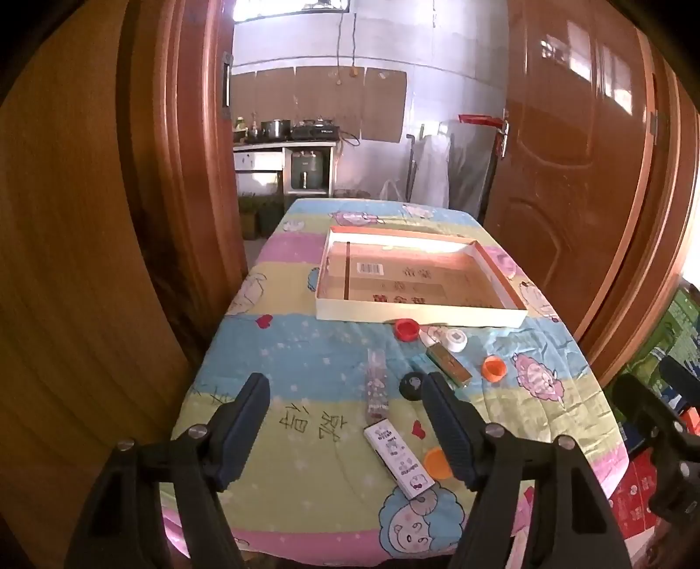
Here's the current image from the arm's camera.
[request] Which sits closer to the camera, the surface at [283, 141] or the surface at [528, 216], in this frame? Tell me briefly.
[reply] It's the surface at [528, 216].
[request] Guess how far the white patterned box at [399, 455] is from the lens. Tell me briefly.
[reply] Maybe 7.7 inches.
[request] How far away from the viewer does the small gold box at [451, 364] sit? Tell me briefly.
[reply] 10.5 inches, roughly.
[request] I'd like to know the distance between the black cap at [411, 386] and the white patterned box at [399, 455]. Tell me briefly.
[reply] It's about 3.0 inches.
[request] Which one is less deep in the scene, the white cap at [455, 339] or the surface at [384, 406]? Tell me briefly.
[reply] The closer one is the surface at [384, 406].
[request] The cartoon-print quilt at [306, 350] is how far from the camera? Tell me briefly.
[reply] Looks like 11.6 inches.
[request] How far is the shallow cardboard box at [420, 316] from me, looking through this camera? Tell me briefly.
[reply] Roughly 13.0 inches.
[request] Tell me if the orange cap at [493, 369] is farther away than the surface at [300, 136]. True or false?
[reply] false
